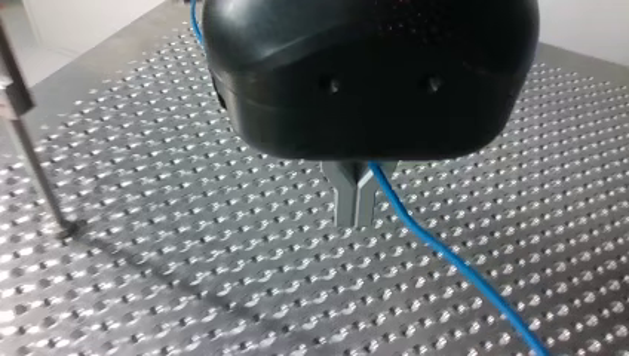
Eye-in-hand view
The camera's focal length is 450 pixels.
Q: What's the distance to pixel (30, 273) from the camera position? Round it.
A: ~29 cm
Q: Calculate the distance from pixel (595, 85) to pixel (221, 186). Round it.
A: ~47 cm
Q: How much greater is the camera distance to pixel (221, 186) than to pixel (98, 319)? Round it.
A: ~9 cm
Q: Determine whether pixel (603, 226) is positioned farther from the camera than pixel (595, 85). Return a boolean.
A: False
